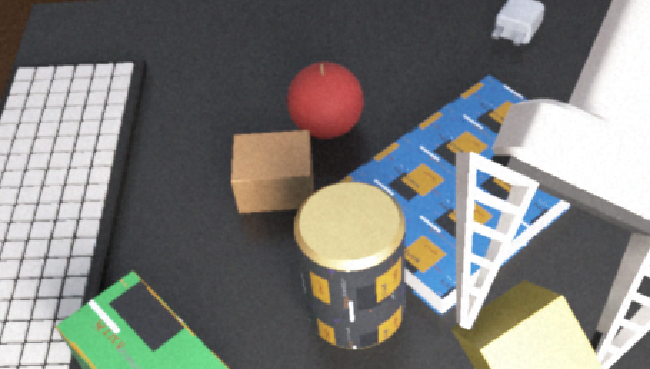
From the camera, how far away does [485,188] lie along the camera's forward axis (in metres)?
0.662

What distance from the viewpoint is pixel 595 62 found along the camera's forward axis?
36.2cm

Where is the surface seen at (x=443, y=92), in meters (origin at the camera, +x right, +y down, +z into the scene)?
(0.111, -0.086, 0.772)

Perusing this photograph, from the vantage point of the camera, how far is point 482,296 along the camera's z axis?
358mm

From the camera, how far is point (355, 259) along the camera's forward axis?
1.711ft

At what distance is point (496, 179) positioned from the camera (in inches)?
26.25

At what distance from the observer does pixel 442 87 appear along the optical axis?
2.545ft

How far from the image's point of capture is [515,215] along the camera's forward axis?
35.7 cm

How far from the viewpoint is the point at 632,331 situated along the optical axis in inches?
14.69

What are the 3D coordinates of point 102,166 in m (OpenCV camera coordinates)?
(-0.192, -0.015, 0.721)
